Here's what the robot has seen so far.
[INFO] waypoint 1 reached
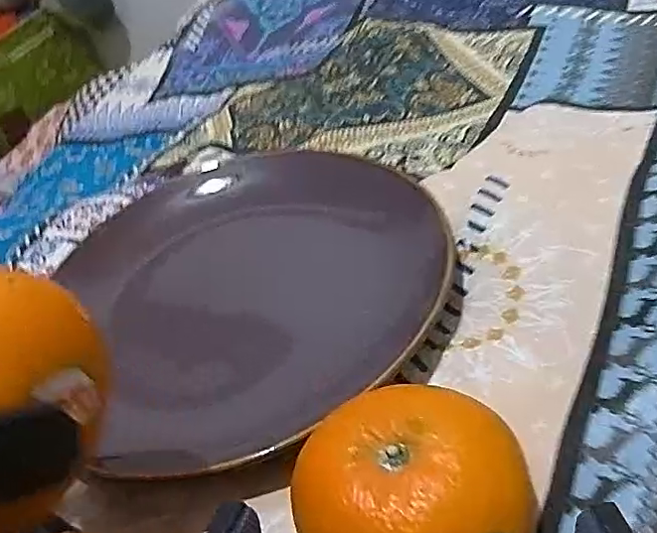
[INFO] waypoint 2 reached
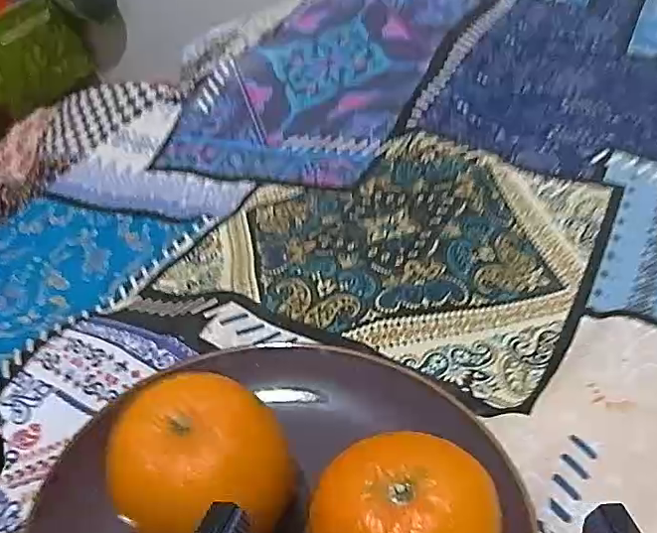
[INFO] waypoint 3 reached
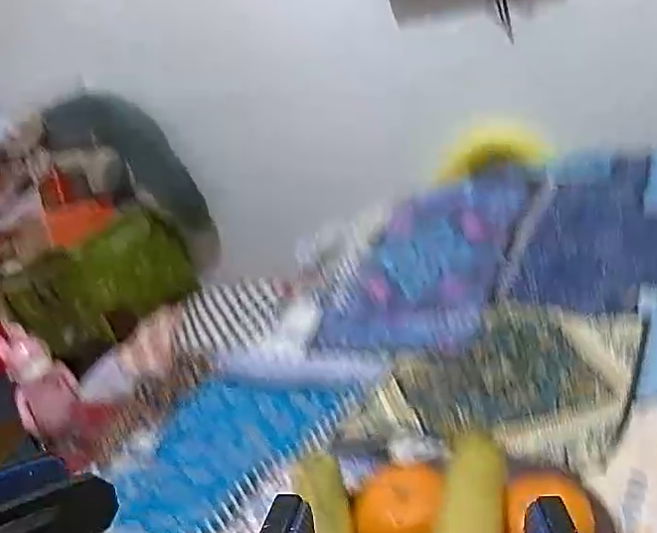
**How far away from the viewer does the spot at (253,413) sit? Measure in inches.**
24.2

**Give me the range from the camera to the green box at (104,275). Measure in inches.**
63.8

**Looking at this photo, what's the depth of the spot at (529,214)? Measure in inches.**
26.4

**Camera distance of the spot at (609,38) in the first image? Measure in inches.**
14.5

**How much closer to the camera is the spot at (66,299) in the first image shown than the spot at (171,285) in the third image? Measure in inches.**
67.2

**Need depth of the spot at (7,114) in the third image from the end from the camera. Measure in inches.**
46.4

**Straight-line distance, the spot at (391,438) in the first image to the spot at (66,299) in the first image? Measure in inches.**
3.4

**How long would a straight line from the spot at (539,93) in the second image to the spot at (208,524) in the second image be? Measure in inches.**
16.1

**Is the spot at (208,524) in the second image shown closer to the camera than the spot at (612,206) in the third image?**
yes

